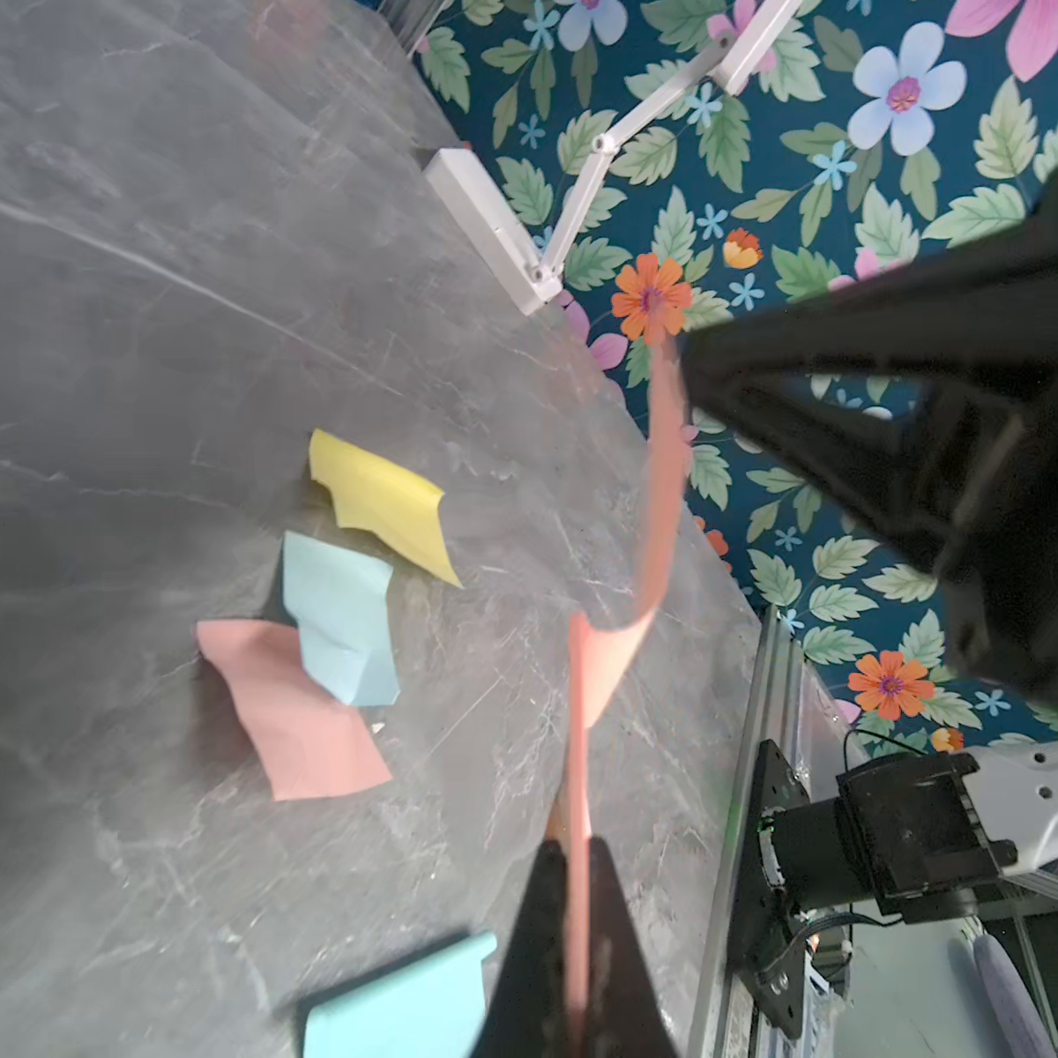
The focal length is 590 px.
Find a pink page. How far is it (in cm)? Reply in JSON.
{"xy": [321, 758], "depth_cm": 21.3}
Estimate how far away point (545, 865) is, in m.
0.085
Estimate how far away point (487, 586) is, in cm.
34.6
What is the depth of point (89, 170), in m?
0.263
